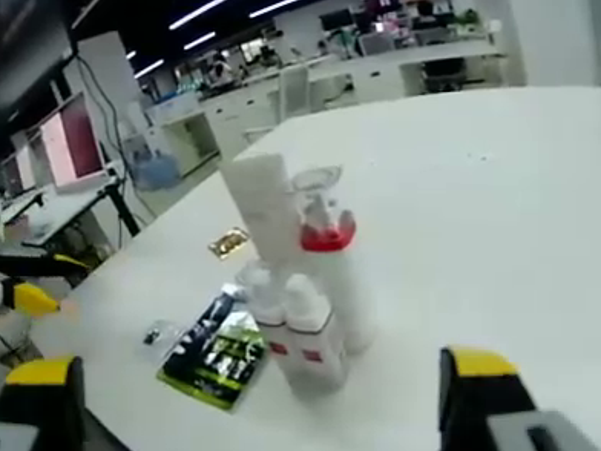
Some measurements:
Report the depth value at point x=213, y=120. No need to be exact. Approx. 3.0 m.
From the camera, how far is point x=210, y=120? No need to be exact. Approx. 3.0 m.
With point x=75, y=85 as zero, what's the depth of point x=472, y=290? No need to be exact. Approx. -2.8 m.
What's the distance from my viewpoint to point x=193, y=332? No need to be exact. Approx. 0.4 m.
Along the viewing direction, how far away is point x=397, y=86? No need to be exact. Approx. 2.1 m.
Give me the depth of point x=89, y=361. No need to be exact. Approx. 0.3 m.
